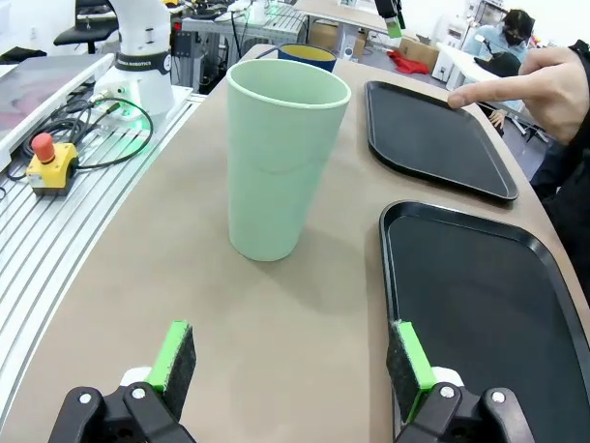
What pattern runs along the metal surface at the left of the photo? Parallel lines or grooves
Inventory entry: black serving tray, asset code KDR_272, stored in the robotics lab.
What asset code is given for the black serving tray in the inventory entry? The asset code for the black serving tray is KDR_272.
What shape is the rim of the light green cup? Round
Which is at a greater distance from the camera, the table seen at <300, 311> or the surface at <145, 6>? The surface at <145, 6>, it's more distant.
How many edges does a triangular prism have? Nine
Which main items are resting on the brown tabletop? Two trays, a green cup and a blue mug
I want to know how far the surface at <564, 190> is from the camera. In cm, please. Depth: 52.2 cm.
